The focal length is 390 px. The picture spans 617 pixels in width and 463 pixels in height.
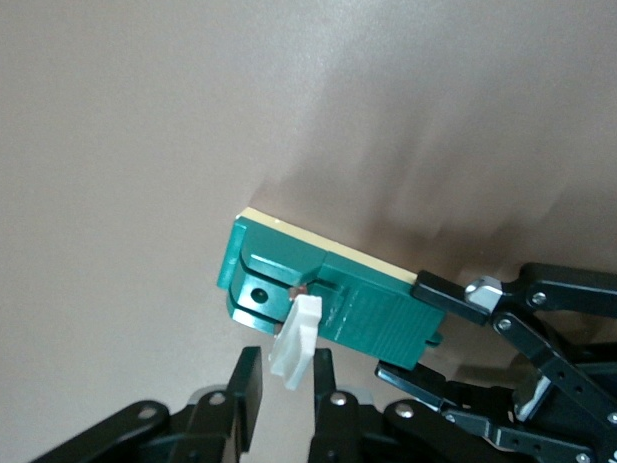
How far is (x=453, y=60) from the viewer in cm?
17.7

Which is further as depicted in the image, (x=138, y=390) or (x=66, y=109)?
(x=138, y=390)

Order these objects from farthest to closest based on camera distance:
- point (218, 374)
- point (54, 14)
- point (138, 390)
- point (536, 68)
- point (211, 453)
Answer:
point (138, 390)
point (218, 374)
point (54, 14)
point (536, 68)
point (211, 453)

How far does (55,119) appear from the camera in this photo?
0.226m

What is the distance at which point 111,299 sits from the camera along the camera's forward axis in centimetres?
26.4

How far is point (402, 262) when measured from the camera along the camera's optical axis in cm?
21.5

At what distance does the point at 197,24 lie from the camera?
193 millimetres

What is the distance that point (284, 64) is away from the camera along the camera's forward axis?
0.629 feet

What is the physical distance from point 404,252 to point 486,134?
72 millimetres

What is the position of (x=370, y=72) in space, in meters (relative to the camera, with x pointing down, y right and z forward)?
(-0.076, 0.030, 0.186)

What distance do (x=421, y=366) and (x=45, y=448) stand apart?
342mm

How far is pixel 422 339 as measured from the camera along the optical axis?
0.642 ft

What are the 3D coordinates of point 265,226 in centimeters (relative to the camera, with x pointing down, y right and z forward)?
(-0.3, -2.3, 20.7)

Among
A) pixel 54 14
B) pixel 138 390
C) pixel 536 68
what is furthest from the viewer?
pixel 138 390

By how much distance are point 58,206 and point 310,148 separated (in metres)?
0.169

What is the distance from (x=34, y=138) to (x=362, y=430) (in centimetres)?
24.7

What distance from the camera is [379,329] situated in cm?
19.7

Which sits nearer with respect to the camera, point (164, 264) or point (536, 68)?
point (536, 68)

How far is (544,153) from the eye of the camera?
18.3 cm

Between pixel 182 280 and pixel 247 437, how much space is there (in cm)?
13.3

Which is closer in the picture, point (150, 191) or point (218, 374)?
point (150, 191)

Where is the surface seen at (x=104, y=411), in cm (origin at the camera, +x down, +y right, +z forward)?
(14.4, -16.3, 30.6)

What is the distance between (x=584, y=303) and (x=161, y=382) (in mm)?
267
